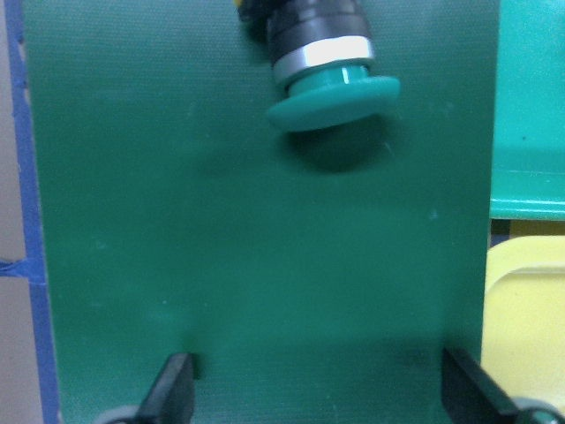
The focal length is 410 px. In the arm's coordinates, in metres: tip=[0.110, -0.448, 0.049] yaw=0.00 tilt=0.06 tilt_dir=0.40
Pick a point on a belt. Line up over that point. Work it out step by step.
Belt: at (222, 266)
Spot straight below the gripper: (314, 359)
Offset right in the image ≈ -0.033 m
Offset up in the image ≈ 0.042 m
Image right, in the arm's axes = (cos(yaw), sin(yaw)) = (cos(0.00), sin(0.00)) = (1.000, 0.000)
Image up, in the arm's axes = (-sin(yaw), cos(yaw)) = (0.000, 1.000)
Move = offset right × image right + offset up × image up = -0.033 × (1.000, 0.000) + 0.042 × (0.000, 1.000) = (-0.033, 0.042) m
Target = tip + move = (0.110, -0.448) + (-0.033, 0.042) = (0.077, -0.406) m
Distance to move = √((-0.033)² + 0.042²) = 0.053 m
Lined up before the move (within 0.02 m)? 0.053 ≥ 0.02, so no
